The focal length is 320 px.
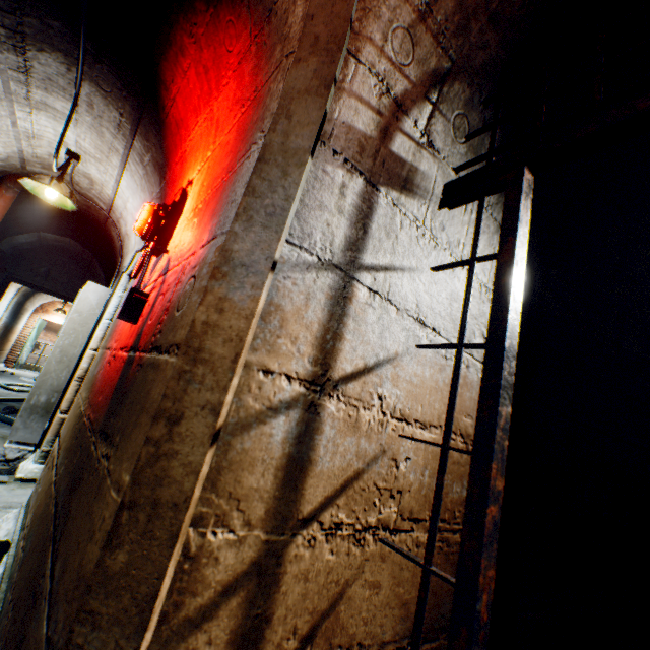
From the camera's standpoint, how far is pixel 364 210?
100cm

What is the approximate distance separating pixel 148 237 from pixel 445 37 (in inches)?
60.6

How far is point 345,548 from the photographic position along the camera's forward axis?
0.88m

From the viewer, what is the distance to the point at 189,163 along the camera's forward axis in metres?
2.00

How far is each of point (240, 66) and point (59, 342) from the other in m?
3.50

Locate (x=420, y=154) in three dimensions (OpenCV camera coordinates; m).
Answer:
(0.35, -0.63, 1.19)

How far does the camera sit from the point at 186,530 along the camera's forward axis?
646mm

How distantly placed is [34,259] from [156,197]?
18.0ft

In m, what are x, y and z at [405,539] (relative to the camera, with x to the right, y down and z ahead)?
(0.26, 0.68, 1.03)

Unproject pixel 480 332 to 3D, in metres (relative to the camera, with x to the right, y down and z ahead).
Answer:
(0.68, 0.03, 1.42)

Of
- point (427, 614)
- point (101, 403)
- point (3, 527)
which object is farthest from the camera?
point (3, 527)

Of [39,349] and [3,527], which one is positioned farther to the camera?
[39,349]

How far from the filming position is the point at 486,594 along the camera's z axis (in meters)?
0.73

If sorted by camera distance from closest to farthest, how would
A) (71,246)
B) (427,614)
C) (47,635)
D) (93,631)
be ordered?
1. (93,631)
2. (47,635)
3. (427,614)
4. (71,246)

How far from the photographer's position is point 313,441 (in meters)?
0.83

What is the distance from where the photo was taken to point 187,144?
204 cm

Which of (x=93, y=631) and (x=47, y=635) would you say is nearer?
(x=93, y=631)

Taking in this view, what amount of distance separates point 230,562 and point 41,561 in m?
0.86

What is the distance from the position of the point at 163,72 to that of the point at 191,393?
2249mm

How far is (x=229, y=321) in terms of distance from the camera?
749 millimetres

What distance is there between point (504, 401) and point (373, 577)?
0.63 metres

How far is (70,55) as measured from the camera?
2227 mm
